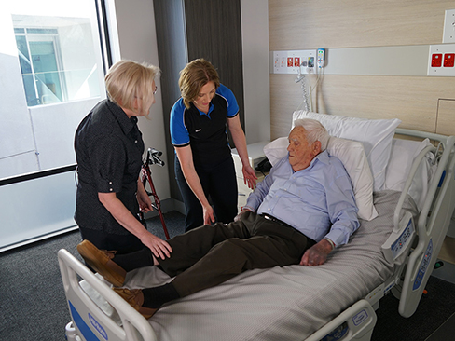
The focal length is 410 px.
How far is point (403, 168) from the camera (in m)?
2.32
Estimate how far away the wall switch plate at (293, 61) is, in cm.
326.4
